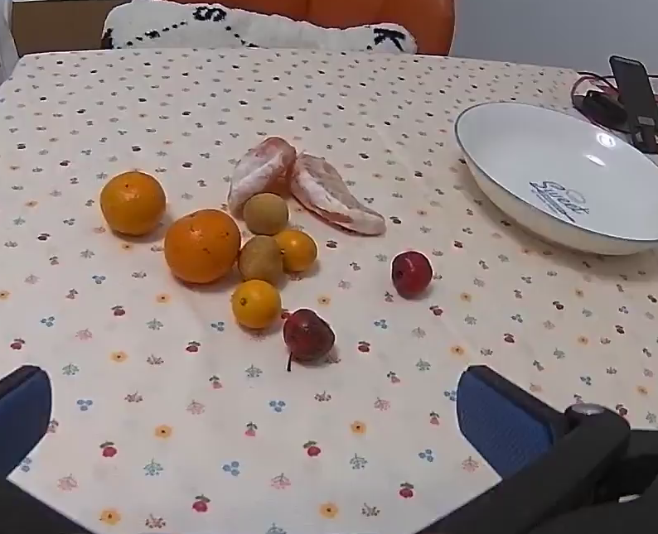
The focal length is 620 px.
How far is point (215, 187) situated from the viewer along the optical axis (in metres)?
0.421

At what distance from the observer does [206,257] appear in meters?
0.325

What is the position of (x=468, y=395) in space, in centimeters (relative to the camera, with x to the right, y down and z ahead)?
(3.2, 3.0, 13.8)

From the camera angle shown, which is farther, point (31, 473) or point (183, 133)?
point (183, 133)

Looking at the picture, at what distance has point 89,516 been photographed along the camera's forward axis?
22.3cm

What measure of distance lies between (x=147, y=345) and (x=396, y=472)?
0.137 meters

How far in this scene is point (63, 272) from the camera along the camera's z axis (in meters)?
0.328

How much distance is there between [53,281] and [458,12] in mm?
1834

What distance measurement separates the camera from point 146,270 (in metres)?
0.344

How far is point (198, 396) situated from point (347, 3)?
32.99 inches

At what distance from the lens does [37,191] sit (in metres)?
0.381

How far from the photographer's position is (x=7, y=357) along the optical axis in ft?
0.900

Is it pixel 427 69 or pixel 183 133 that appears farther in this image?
pixel 427 69

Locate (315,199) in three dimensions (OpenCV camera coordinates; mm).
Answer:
(-9, -44, 403)

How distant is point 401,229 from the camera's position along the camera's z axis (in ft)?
1.377

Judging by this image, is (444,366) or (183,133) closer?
(444,366)

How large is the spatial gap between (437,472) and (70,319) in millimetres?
200

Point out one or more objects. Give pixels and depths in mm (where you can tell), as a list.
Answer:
- fruits (204, 247): 324 mm
- counter (513, 376)
